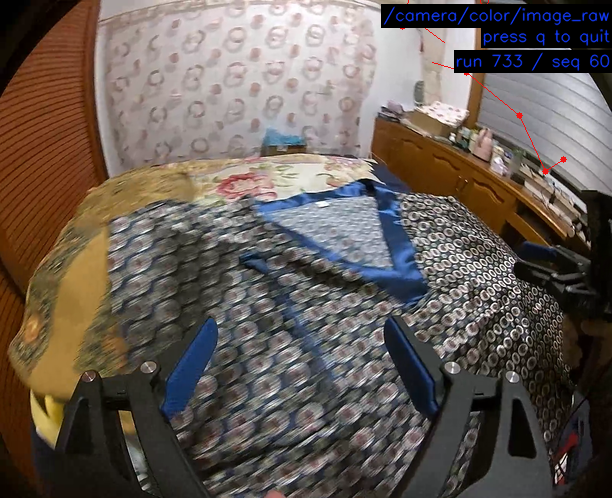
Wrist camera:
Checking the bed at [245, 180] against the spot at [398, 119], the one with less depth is the bed at [245, 180].
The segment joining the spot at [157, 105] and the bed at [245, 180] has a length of 4 feet.
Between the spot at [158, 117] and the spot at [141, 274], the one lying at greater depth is the spot at [158, 117].
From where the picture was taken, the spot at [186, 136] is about 5 feet away.
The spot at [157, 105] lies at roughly 4 feet from the camera.
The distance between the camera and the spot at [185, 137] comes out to 5 feet.
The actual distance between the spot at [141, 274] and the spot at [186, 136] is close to 6 feet.
